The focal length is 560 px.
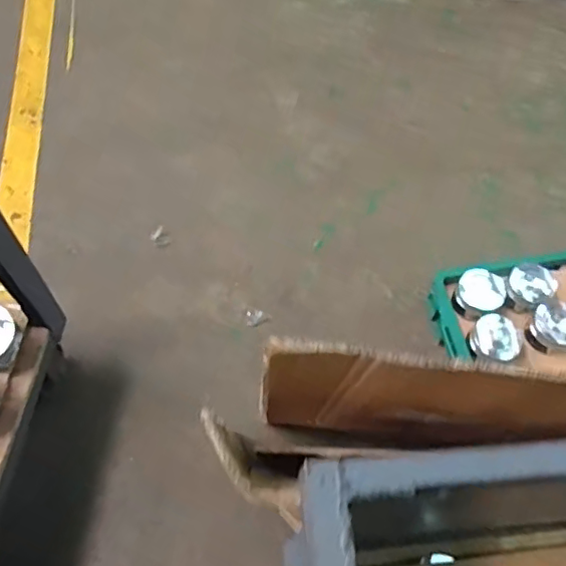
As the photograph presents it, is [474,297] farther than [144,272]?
No

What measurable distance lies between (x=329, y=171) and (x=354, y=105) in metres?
0.228

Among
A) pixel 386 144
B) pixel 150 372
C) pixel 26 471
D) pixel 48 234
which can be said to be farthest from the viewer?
pixel 386 144

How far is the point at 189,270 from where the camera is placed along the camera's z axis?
3.817 ft

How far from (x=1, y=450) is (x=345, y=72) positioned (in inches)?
45.27

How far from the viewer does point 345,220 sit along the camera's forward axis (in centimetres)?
124.5

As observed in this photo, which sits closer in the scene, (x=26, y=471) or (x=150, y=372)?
(x=26, y=471)

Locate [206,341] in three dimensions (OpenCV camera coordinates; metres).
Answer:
(-0.150, 0.115, 1.102)

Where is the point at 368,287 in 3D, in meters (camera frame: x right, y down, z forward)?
(0.178, 0.009, 1.163)

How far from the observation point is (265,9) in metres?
1.489

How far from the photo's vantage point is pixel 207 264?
1171mm

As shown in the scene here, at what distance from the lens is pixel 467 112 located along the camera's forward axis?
1410 millimetres

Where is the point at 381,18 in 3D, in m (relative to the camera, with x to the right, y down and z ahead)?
(0.266, -0.711, 1.514)

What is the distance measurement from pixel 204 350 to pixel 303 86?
0.719 metres

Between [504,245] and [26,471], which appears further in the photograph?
[504,245]

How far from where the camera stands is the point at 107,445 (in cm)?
106.0

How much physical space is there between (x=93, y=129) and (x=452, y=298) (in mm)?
906

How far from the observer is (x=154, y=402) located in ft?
3.460

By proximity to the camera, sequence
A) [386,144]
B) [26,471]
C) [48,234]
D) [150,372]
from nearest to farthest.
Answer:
[26,471], [150,372], [48,234], [386,144]

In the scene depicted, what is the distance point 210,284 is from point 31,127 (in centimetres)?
61.1

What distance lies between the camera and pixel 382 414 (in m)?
0.671

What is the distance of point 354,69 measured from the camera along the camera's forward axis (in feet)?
4.741

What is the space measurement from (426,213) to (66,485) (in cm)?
92.6
